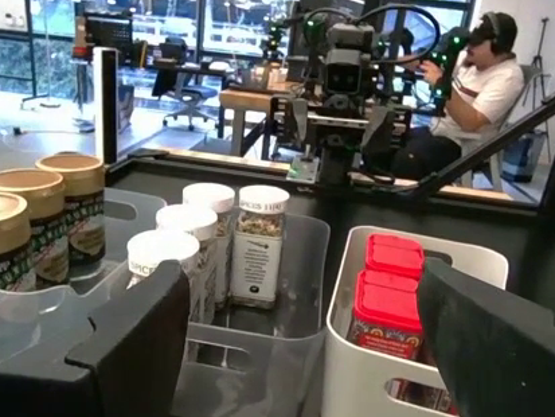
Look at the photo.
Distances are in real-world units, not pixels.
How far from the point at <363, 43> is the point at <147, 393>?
approx. 498 mm

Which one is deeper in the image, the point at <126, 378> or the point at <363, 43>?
the point at <363, 43>

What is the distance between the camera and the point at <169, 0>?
approx. 3341 mm

